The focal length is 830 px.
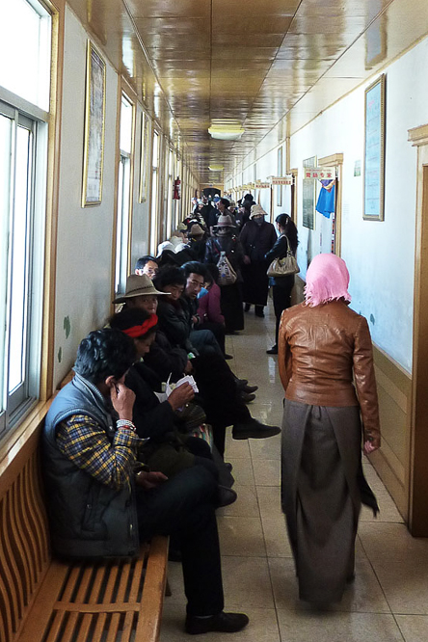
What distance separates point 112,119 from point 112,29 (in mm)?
1146

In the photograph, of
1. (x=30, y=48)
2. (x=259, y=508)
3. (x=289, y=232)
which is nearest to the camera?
(x=30, y=48)

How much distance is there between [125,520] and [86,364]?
60 centimetres

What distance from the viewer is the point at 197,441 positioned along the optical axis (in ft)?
14.5

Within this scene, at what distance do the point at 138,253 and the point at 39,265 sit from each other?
5.26 m

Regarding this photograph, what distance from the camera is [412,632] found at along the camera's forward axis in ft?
11.9

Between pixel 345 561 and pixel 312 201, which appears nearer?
pixel 345 561

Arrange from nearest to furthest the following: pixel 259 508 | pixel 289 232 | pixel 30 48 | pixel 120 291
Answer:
pixel 30 48, pixel 259 508, pixel 120 291, pixel 289 232

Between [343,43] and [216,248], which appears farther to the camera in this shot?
[216,248]

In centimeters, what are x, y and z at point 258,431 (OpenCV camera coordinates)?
(31, 77, 575)

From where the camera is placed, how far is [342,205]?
26.5 ft

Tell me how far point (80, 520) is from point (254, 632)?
997 millimetres

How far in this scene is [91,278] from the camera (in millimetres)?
5121

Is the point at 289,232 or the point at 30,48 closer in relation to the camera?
the point at 30,48

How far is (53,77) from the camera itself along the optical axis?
11.8 feet

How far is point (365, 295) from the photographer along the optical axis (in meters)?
6.72

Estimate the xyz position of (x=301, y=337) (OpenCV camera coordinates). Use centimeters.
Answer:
(40, 8, 378)

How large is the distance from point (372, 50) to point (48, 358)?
10.7ft

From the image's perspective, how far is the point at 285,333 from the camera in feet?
12.7

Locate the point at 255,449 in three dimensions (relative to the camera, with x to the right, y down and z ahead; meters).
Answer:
(0.31, 0.96, 6.21)

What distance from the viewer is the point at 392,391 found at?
5492 mm

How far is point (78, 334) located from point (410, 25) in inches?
100

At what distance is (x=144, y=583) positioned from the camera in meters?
3.09
